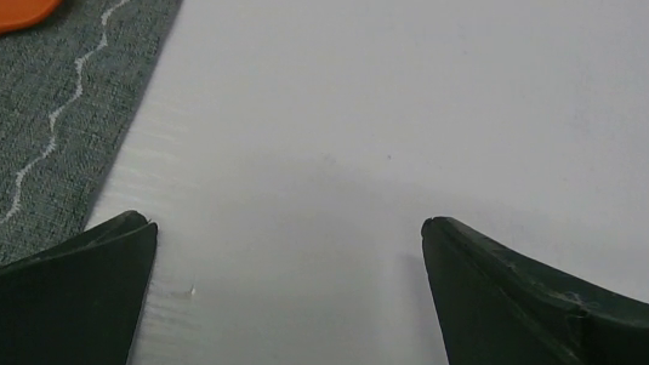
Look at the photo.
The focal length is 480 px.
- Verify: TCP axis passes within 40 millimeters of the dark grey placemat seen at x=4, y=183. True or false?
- False
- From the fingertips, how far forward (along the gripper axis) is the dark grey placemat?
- Roughly 6 millimeters
